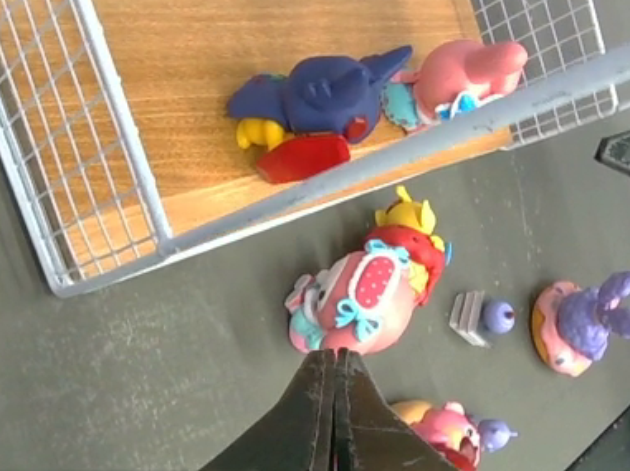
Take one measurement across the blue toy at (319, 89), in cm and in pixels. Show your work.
Physical span ≈ 2.7 cm
Edge pixels: (316, 57), (325, 132)
Apparent span = √((325 − 316)² + (132 − 57)²) = 76 px
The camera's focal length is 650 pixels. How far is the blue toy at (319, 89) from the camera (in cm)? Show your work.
Distance = focal length × physical span / apparent span = 650 × 2.7 / 76 = 23.1 cm
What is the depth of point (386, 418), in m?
0.10
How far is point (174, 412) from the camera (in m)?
0.25
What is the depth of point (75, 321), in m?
0.23
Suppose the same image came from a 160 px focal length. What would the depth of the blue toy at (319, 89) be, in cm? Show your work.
Distance = focal length × physical span / apparent span = 160 × 2.7 / 76 = 5.7 cm
